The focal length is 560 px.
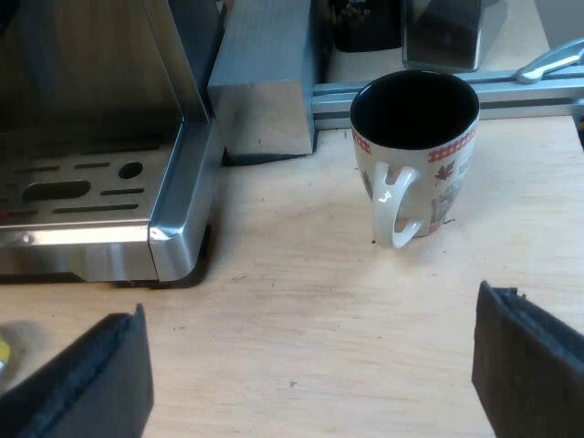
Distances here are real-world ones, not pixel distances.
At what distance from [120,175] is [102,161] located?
26mm

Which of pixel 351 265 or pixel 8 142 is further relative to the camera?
pixel 8 142

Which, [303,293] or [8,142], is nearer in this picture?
[303,293]

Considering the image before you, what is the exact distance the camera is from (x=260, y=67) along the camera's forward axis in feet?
1.51

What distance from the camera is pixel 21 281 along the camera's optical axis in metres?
0.45

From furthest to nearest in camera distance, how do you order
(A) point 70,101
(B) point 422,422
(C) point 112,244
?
1. (A) point 70,101
2. (C) point 112,244
3. (B) point 422,422

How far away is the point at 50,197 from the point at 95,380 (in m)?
0.39

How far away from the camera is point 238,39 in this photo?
1.618 ft

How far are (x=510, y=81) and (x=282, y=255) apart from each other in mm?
243

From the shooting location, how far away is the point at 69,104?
1.544ft

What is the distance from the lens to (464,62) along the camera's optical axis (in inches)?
20.74

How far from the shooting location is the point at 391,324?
373 mm

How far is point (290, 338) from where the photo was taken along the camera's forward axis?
1.241 feet

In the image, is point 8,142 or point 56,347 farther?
point 8,142

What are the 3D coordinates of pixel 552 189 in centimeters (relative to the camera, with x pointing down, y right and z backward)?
(-3.0, 19.4, -43.2)

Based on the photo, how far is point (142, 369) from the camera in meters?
0.10

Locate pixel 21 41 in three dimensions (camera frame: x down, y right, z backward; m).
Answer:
(-0.144, -0.214, -0.432)

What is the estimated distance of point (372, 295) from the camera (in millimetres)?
391

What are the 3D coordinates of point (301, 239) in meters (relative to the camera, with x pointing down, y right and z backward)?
(0.008, 0.001, -0.436)

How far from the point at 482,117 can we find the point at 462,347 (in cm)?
22.8

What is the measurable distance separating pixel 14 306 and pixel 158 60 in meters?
0.22

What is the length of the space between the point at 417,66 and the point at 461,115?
0.680 ft

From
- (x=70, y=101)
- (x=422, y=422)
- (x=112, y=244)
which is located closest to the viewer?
(x=422, y=422)
